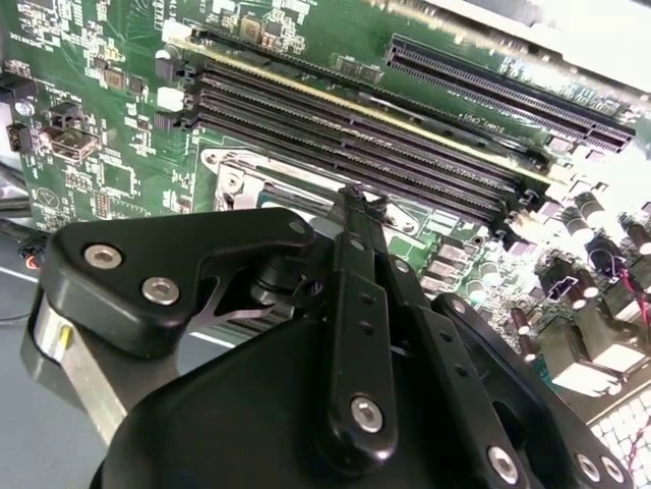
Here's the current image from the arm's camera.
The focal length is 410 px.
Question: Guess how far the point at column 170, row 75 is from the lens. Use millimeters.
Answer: About 141 mm from the camera.

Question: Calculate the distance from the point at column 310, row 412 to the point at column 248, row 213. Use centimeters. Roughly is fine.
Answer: Just about 6 cm.

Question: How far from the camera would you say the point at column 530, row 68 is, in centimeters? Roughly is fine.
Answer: The depth is 14 cm.

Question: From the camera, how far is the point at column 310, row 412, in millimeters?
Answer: Roughly 67 mm.

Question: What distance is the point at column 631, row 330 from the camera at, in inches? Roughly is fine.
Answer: It's roughly 7 in from the lens.

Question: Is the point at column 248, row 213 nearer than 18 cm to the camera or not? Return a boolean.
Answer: True

